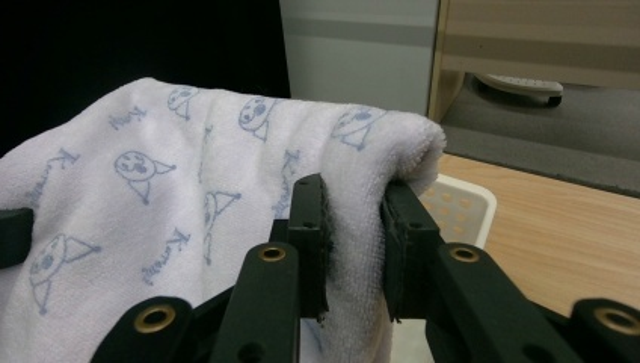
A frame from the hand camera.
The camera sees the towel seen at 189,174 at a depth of 5.7 inches.
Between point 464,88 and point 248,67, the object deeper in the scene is point 464,88.
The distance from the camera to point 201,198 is 5.2 inches.
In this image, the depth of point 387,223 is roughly 3.4 inches.
